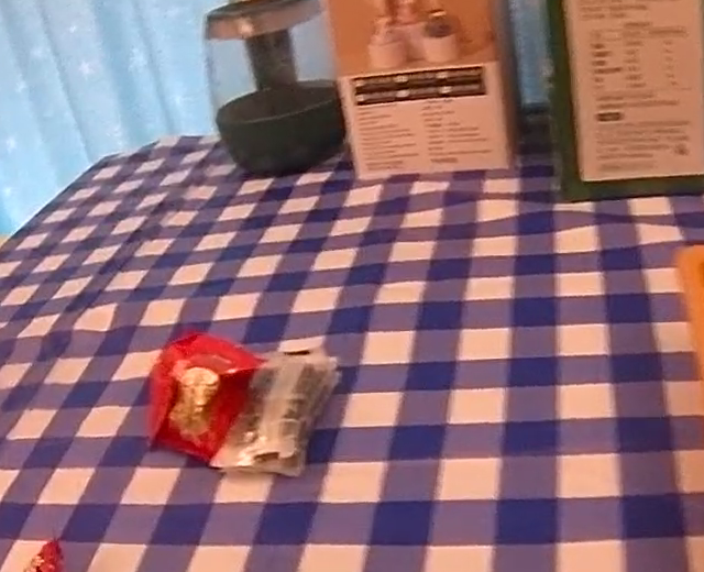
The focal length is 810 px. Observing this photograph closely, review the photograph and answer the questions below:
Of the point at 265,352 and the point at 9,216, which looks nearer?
the point at 265,352

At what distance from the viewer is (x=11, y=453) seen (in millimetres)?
475

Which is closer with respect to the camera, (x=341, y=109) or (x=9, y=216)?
(x=341, y=109)

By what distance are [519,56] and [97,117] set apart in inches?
28.95

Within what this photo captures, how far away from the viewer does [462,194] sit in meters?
0.637

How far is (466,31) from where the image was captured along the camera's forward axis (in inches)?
24.87

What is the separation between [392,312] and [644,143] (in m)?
0.228

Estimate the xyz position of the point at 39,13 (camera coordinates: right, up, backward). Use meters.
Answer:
(-0.492, 0.442, -1.184)

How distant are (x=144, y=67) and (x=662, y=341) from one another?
3.163 ft

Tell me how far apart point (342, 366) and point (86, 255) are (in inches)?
12.91

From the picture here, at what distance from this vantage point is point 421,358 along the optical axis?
1.530 ft

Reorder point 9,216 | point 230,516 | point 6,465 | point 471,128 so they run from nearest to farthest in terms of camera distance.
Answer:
1. point 230,516
2. point 6,465
3. point 471,128
4. point 9,216

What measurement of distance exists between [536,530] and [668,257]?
0.239m

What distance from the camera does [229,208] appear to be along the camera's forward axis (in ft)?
2.360

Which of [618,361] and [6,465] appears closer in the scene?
[618,361]

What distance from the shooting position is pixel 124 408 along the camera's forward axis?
1.601 feet

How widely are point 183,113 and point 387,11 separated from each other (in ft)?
2.031

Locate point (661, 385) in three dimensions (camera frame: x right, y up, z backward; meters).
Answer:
(0.160, -0.048, -0.403)

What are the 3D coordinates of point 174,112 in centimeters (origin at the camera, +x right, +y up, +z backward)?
(-26.7, 26.5, -120.3)

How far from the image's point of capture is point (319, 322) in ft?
1.695

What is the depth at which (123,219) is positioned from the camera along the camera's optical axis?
2.475ft

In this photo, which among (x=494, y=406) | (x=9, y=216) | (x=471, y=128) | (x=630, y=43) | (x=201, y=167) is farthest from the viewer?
(x=9, y=216)

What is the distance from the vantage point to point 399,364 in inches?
18.30
